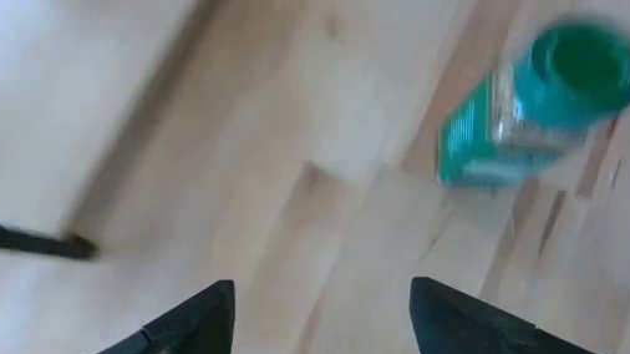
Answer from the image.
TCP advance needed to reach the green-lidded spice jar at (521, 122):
8cm.
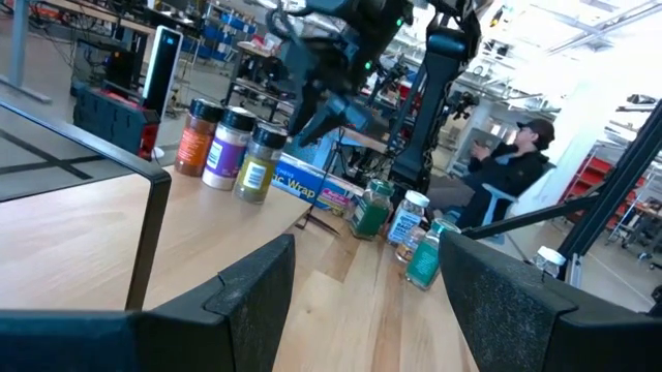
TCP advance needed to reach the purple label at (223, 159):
34cm.
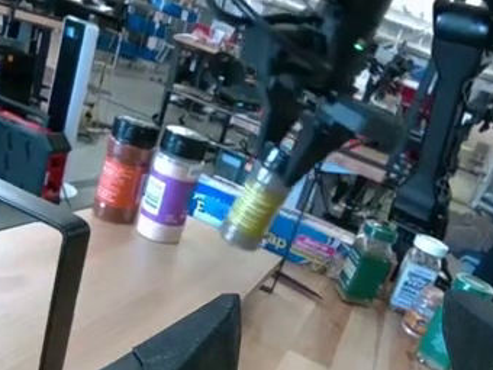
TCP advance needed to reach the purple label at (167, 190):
34cm.
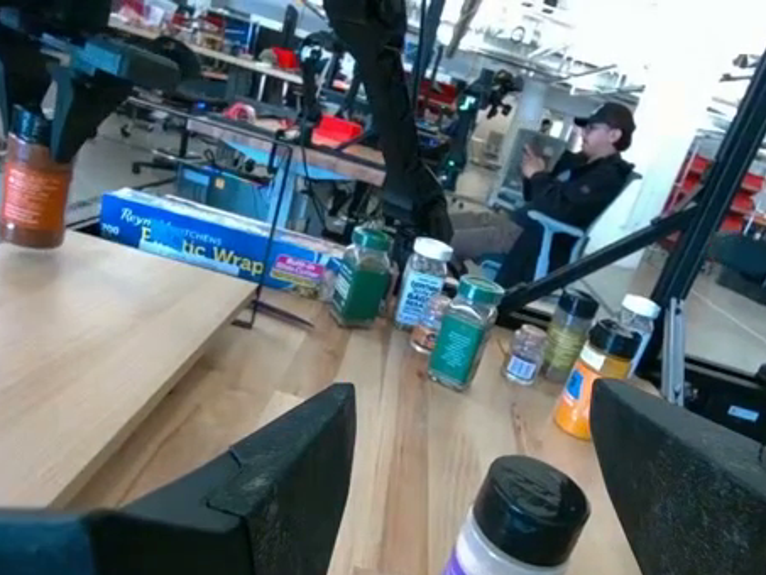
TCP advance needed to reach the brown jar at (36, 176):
33cm.
